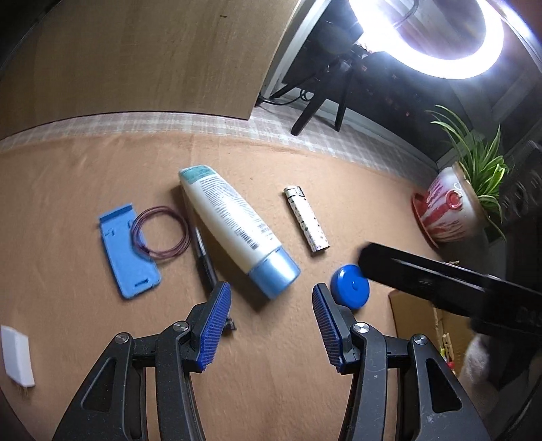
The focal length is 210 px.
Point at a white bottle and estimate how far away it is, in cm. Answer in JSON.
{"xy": [234, 226], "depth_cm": 16.3}
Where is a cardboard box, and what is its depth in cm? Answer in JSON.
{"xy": [418, 317], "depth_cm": 18.6}
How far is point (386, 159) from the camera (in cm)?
44.7
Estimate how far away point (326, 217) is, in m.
0.25
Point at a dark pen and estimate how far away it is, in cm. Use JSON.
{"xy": [205, 261], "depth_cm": 16.2}
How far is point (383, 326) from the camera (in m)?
0.21
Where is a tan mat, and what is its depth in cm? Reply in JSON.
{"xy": [356, 190], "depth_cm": 30.7}
